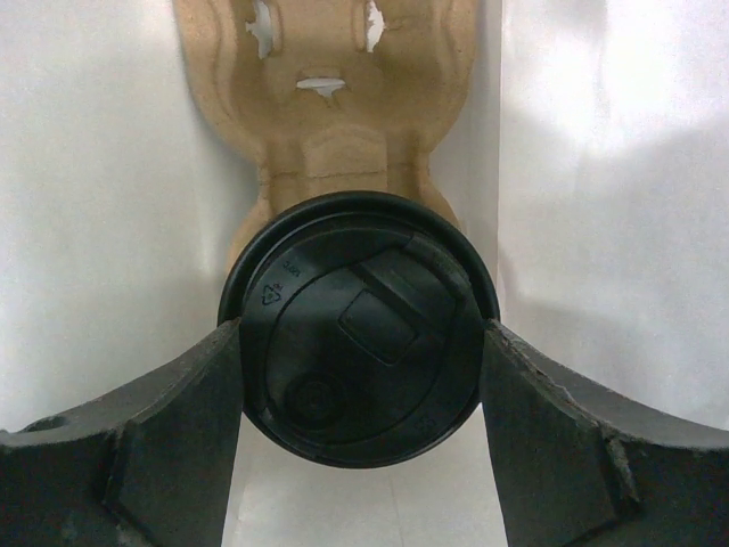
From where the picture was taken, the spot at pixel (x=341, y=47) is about 6.4 inches away.
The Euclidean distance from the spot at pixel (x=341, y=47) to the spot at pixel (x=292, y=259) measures 3.1 inches.
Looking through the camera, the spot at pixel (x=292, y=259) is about 5.2 inches away.
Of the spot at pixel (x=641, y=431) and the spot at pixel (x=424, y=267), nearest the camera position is the spot at pixel (x=641, y=431).
